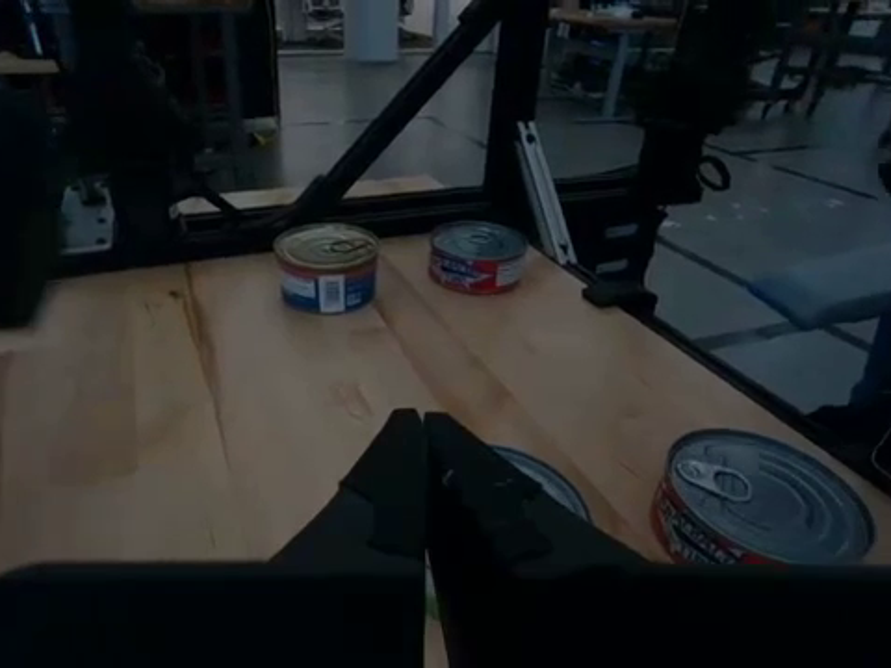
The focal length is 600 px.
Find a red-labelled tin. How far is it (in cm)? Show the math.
Pixel: (477, 249)
Edges: (432, 254), (522, 260)
Size in pixels = sqrt((522 - 432)**2 + (260 - 254)**2) = 90 px
Actual size ~ 7.8 cm
Distance = focal length * actual size / size in pixels = 600 * 7.8 / 90 = 52.0 cm
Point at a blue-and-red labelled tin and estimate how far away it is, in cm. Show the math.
Pixel: (325, 253)
Edges: (281, 269), (375, 269)
Size in pixels = 375 - 281 = 94 px
Actual size ~ 7.5 cm
Distance = focal length * actual size / size in pixels = 600 * 7.5 / 94 = 47.9 cm
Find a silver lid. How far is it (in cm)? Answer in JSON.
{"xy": [758, 490], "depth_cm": 28.5}
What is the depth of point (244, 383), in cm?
40.0
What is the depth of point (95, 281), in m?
0.52
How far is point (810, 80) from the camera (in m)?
4.36
